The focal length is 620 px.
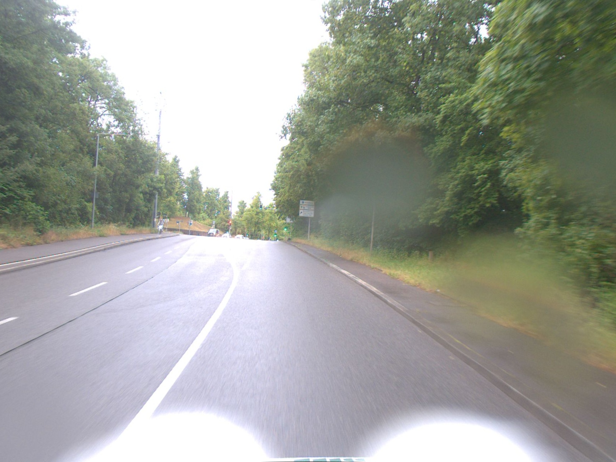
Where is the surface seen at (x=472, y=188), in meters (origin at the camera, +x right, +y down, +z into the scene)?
(5.97, -1.46, 22.44)

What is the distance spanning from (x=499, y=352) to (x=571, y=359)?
2.61ft

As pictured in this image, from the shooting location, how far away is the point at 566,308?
371 inches

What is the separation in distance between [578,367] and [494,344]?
1269 mm

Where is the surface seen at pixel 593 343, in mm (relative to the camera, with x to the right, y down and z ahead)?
(3355, 1265, 7311)

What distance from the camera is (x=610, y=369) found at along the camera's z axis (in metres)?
6.54

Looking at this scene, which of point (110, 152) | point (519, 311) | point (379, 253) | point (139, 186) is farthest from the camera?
point (139, 186)

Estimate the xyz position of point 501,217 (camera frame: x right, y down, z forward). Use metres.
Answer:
(7.36, -0.49, 23.62)

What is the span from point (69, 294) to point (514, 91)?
959 centimetres

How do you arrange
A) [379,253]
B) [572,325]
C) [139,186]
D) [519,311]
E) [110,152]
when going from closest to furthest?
[572,325] → [519,311] → [379,253] → [110,152] → [139,186]

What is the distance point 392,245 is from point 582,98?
806 inches

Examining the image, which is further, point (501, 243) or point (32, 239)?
point (32, 239)

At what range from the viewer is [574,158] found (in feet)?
37.1

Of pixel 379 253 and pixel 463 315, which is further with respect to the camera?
pixel 379 253

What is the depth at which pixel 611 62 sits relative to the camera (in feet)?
27.1

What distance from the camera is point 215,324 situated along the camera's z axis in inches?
379

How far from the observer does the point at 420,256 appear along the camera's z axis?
85.6ft

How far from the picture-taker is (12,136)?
105 ft

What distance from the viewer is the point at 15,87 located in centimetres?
3515

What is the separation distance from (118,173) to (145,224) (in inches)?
809

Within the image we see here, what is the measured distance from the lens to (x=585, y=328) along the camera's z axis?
24.8 ft

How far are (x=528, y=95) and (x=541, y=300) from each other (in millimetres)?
3195

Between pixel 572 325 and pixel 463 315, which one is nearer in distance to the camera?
pixel 572 325
